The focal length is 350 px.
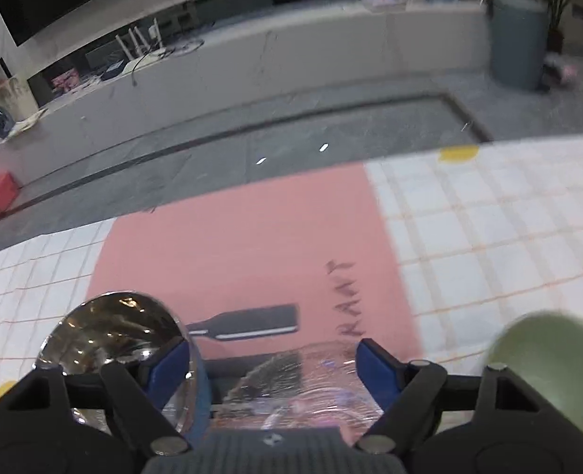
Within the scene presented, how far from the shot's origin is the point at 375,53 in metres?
1.232

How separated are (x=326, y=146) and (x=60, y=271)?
33.59 inches

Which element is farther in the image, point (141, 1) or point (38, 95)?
point (38, 95)

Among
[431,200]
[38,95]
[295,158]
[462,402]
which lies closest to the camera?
[462,402]

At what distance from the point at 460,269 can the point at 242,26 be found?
54.28 inches

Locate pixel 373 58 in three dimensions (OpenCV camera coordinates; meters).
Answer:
(0.326, -0.707, 1.246)

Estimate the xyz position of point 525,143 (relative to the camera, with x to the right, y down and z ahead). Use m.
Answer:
(0.262, -0.108, 0.323)

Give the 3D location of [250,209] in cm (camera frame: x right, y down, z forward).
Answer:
(-3.9, -2.6, 33.3)

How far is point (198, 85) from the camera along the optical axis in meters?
1.271

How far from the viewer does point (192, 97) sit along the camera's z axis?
1307 millimetres

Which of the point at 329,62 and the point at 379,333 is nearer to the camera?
the point at 379,333

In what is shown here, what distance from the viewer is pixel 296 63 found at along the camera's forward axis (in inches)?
49.29

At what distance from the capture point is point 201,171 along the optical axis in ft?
3.590

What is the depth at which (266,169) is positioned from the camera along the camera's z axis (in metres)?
1.028

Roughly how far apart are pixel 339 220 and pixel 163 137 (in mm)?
1234

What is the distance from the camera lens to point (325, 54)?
123.1 centimetres

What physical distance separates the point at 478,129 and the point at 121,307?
3.691 ft

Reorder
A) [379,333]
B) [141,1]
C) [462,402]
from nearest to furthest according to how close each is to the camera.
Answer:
[462,402] → [379,333] → [141,1]

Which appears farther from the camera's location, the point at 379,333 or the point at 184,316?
the point at 184,316

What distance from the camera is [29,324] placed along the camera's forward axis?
291mm

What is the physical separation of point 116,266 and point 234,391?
7.35 inches

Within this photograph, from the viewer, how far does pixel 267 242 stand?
11.78 inches

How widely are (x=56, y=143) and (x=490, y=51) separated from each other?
6.463 feet
